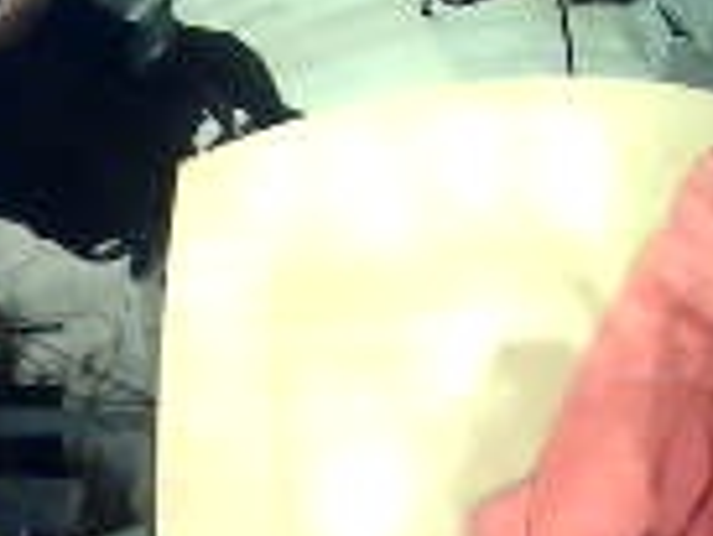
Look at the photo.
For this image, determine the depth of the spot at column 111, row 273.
Estimated at 1592 millimetres.
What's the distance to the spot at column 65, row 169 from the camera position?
About 660 millimetres.
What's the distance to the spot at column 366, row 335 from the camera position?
271 millimetres from the camera.
